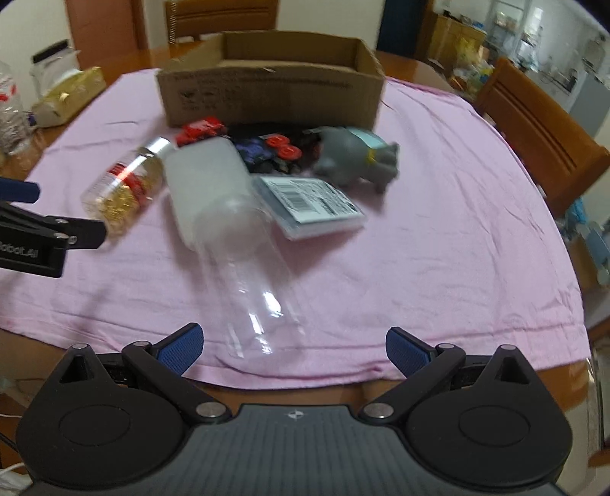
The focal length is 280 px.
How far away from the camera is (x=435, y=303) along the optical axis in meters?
0.193

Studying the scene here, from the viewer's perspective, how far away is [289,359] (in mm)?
165

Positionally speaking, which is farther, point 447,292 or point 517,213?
point 517,213

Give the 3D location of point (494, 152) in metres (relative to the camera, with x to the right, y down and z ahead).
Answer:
(0.298, -0.164, 0.325)

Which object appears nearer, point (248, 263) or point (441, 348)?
point (441, 348)

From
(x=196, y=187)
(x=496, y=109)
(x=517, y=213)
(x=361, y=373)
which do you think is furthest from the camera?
(x=496, y=109)

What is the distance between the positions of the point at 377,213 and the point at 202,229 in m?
0.146

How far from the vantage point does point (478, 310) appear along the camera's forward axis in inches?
7.49

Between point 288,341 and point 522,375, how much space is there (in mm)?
135

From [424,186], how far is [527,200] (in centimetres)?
17.5

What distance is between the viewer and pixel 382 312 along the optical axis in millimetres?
186

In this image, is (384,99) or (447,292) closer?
(447,292)

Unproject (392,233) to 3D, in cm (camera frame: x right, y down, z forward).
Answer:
(8.1, -2.3, 22.7)

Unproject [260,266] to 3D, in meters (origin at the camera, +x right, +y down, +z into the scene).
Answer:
(-0.024, 0.003, 0.199)

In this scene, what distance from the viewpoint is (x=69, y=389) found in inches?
1.95

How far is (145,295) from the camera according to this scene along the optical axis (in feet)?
0.595

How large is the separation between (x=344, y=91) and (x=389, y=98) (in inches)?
7.07

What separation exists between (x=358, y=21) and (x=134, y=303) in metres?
2.248

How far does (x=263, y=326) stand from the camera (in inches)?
6.95

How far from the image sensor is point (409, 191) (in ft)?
0.843

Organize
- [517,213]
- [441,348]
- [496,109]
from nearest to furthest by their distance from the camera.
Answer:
[441,348], [517,213], [496,109]

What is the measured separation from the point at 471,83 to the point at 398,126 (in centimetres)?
342.3

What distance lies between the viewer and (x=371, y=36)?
1557 millimetres
